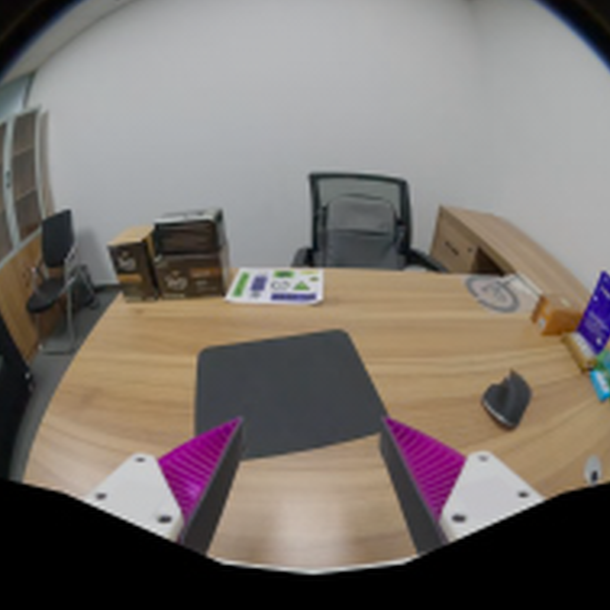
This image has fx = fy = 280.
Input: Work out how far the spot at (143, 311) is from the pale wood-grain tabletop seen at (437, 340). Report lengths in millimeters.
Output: about 593 millimeters
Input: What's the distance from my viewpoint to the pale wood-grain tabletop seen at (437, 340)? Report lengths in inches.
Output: about 18.7 inches
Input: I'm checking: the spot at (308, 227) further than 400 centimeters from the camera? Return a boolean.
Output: false
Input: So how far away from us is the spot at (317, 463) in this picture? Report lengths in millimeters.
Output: about 298 millimeters
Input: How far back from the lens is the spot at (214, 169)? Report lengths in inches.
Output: about 59.6 inches
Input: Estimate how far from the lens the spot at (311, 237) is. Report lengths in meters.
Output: about 1.076 meters
